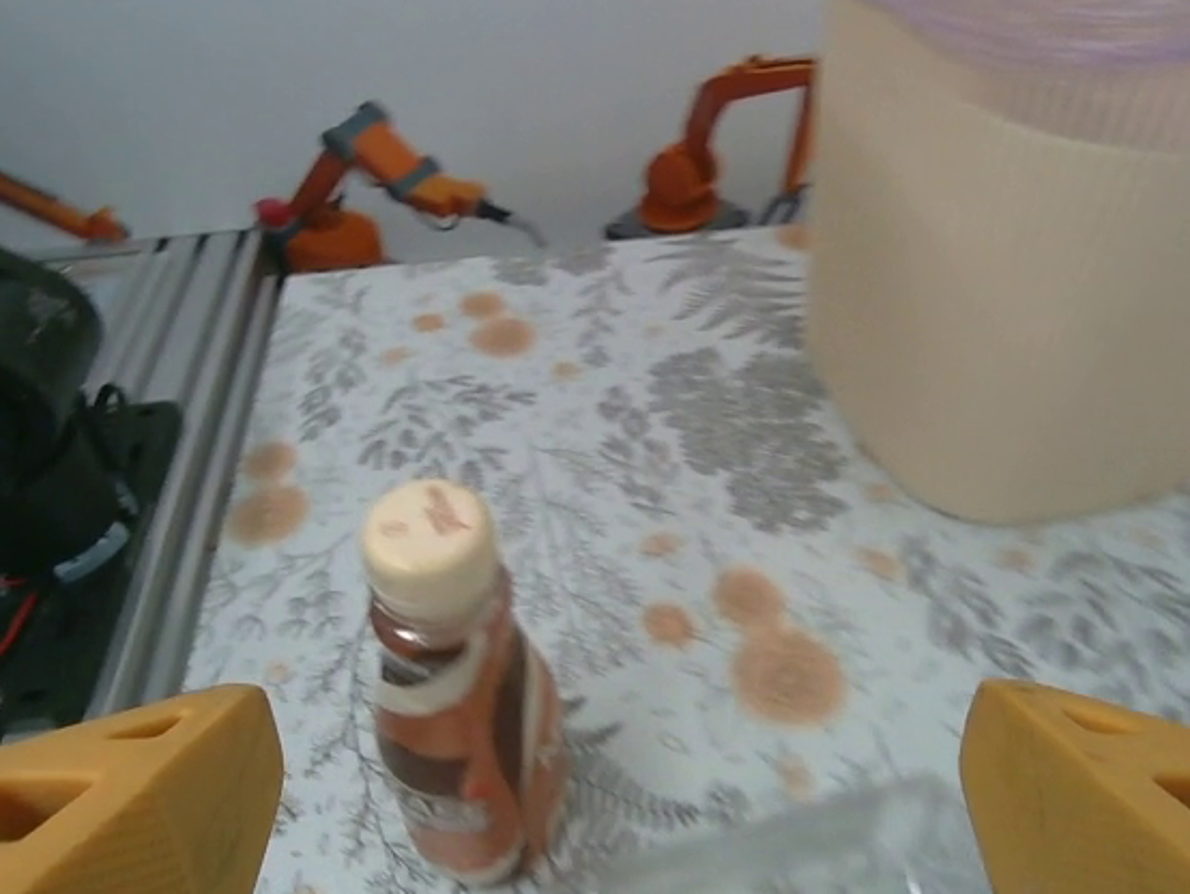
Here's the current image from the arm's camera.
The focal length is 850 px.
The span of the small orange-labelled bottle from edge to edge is 2.0 inches.
